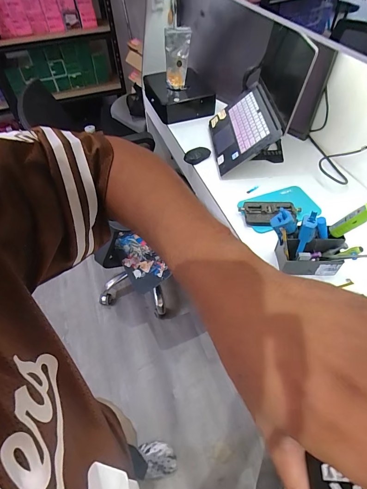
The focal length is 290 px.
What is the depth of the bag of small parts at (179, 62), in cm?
103.2
